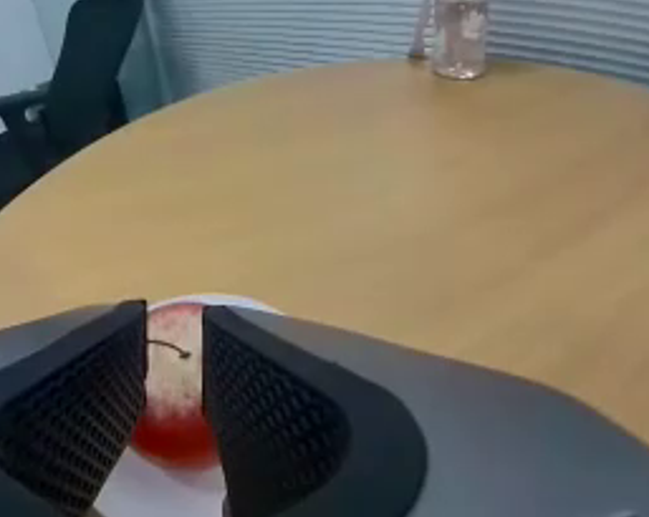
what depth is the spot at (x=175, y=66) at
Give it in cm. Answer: It's about 111.6 cm away.
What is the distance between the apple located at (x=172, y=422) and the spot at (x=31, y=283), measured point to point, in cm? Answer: Roughly 20.7 cm in a straight line.
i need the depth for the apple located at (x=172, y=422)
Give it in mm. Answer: Somewhere near 150 mm.
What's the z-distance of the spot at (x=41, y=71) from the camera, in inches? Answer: 59.0 in, roughly.
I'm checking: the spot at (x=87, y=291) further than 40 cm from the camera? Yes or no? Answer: no
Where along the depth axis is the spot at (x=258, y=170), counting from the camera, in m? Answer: The spot at (x=258, y=170) sits about 0.386 m away.
